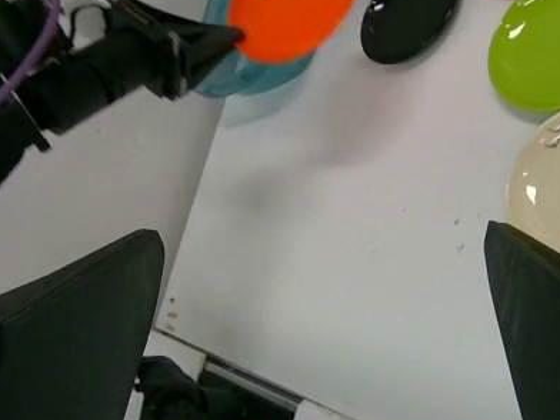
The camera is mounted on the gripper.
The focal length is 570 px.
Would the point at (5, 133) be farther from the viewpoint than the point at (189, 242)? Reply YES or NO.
NO
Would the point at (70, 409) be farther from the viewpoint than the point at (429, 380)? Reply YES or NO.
NO
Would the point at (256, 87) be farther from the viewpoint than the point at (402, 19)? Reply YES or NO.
YES
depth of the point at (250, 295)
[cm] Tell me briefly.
Measured from the camera, the point at (250, 295) is 75.6 centimeters away.
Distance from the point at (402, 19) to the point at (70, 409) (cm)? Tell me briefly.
The 3D distance between the point at (70, 409) and the point at (402, 19) comes to 65.1 centimeters.
